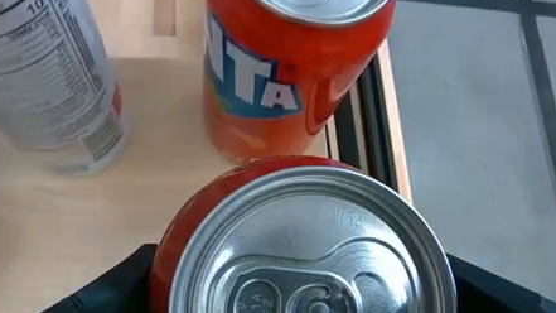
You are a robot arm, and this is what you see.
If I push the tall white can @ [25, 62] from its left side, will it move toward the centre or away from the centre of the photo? toward the centre
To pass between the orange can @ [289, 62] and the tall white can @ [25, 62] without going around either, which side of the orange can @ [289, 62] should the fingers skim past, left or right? left
